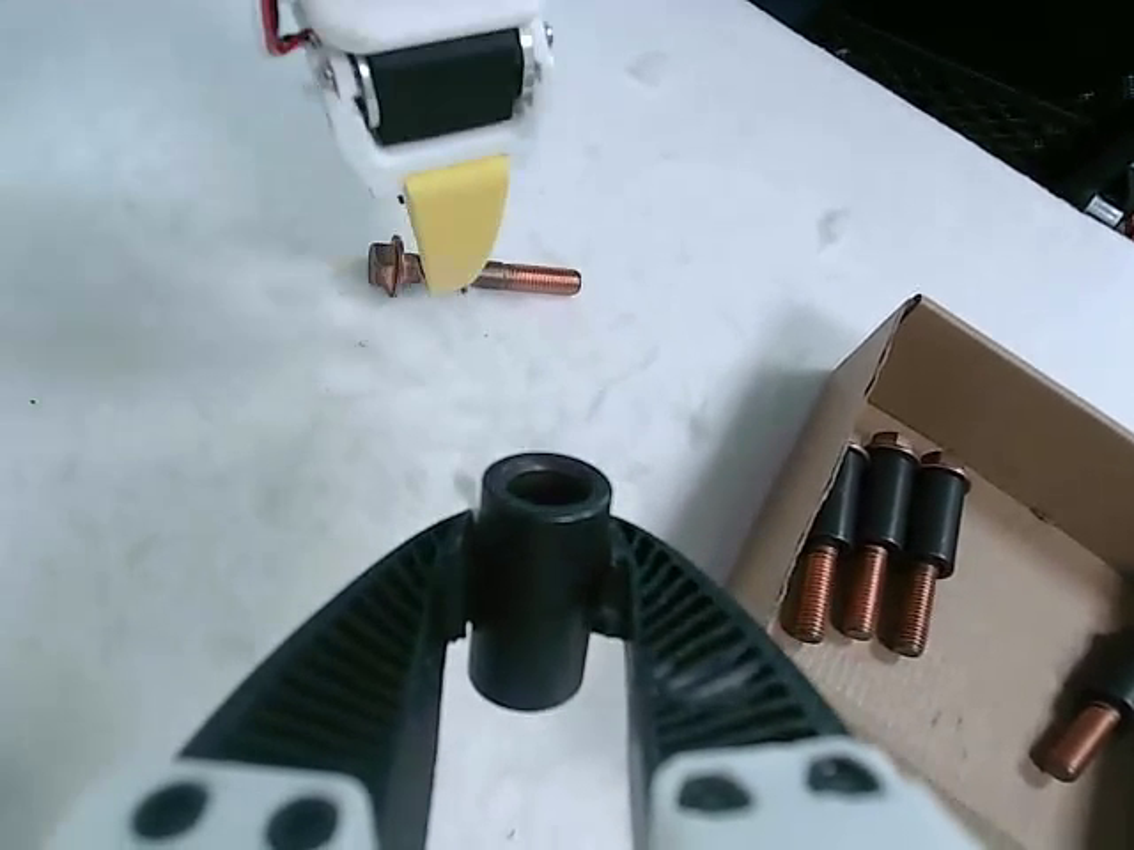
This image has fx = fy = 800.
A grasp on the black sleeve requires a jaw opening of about 2.2 centimetres.
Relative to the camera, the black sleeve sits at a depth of 12.2 centimetres.
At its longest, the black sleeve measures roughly 4.3 centimetres.
